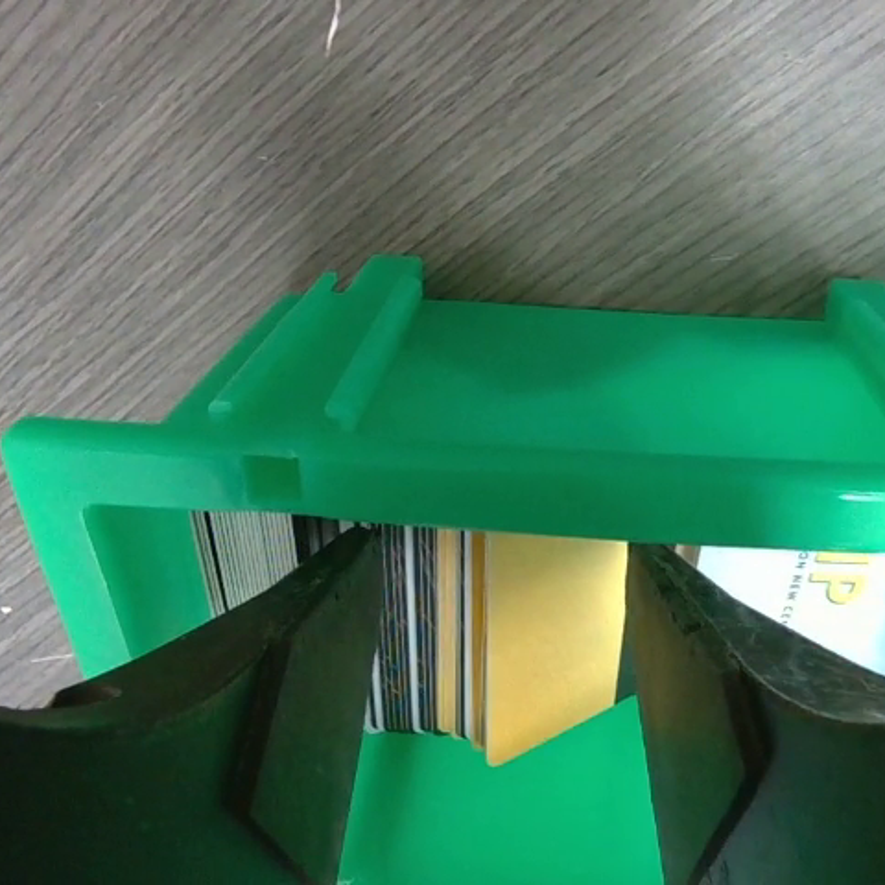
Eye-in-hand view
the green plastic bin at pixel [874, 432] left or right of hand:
Right.
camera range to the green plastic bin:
10.8 cm.
